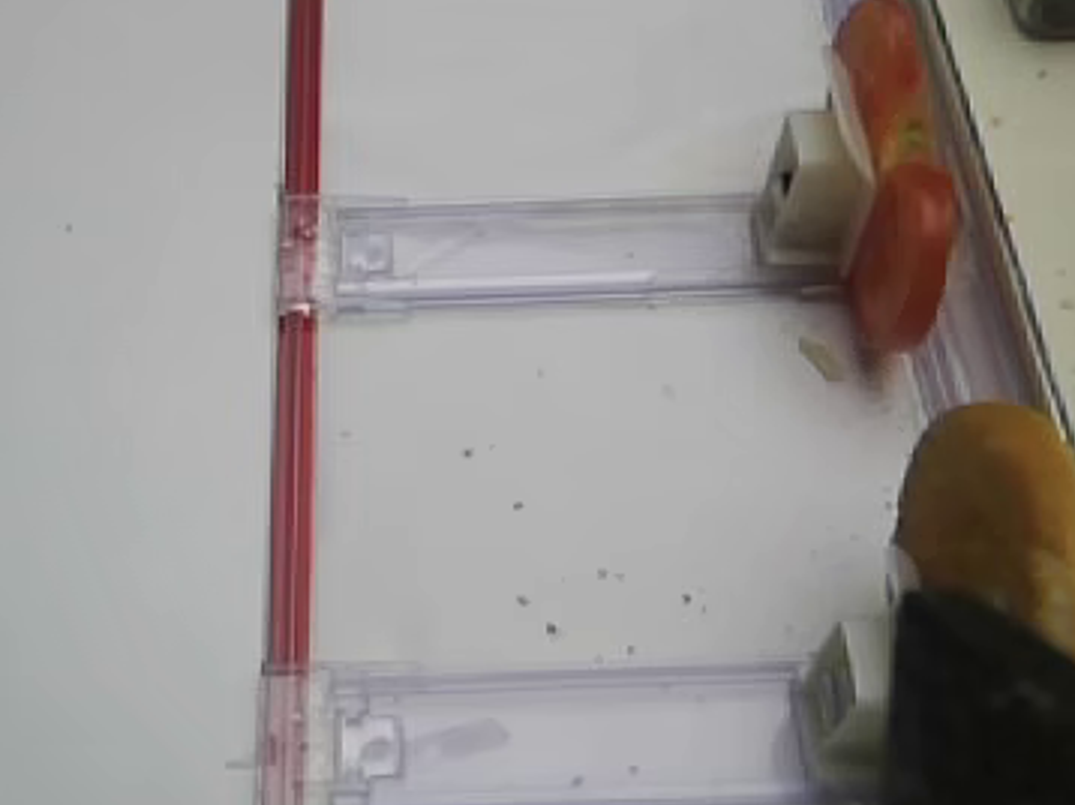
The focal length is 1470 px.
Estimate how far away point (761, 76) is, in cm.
44.3
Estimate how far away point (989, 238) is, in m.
0.39
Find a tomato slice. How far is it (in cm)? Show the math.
Position in the image: (893, 280)
Opposite edges: (873, 351), (935, 166)
Size in the image = √((935 - 873)² + (351 - 166)²) = 195 px
Real size ≈ 4.7 cm
Distance = focal length · real size / size in the image = 1470 · 4.7 / 195 = 35.4 cm
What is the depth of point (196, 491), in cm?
37.1
